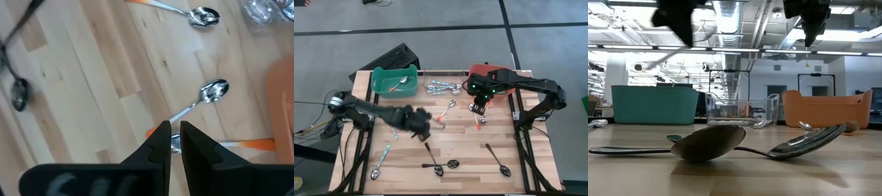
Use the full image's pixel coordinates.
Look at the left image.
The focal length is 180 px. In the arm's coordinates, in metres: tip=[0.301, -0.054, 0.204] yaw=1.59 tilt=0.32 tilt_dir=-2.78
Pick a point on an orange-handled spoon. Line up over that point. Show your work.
Orange-handled spoon: at (249, 143)
Going straight down, the gripper lands at: (177, 102)
Error right in the picture ~ 0.129 m
Error up in the picture ~ -0.070 m
Picture right, in the arm's axes = (cos(yaw), sin(yaw)) = (cos(1.59), sin(1.59)) = (-0.019, 1.000)
Picture up, in the arm's axes = (-sin(yaw), cos(yaw)) = (-1.000, -0.019)
Move = error right * picture right + error up * picture up = 0.129 * (-0.019, 1.000) + (-0.070) * (-1.000, -0.019) = (0.068, 0.130) m
Target = tip + move = (0.301, -0.054) + (0.068, 0.130) = (0.369, 0.076) m
Distance to move = sqrt(0.068**2 + 0.130**2) = 0.147 m
Already lined up (within 0.02 m)? 0.147 >= 0.02, so no
